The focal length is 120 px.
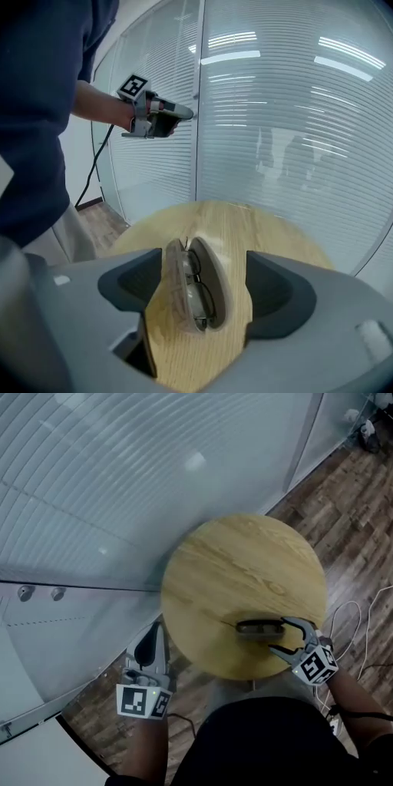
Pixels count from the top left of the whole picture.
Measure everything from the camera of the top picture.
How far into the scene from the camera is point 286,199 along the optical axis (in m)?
0.41

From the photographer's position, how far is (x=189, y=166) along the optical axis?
0.61 m

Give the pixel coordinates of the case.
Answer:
(189, 285)

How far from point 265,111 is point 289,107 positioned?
0.09 metres

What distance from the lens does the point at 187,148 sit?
582 mm

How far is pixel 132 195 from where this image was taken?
1083mm

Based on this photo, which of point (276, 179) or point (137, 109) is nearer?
point (137, 109)

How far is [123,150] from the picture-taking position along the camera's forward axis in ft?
3.00

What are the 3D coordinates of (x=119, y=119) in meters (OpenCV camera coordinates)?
(-0.192, -0.188, 0.225)

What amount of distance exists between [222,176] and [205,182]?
9.7 cm

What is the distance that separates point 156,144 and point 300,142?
0.76 m

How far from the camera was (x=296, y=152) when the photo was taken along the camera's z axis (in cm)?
33.7

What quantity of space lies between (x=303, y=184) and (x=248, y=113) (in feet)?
1.19

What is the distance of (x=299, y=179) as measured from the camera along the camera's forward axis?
363 millimetres

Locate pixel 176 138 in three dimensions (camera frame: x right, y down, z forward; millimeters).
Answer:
(-114, -320, 595)

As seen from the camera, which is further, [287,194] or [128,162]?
[128,162]

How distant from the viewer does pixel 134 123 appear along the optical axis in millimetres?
238

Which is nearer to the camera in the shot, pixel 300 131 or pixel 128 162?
pixel 300 131
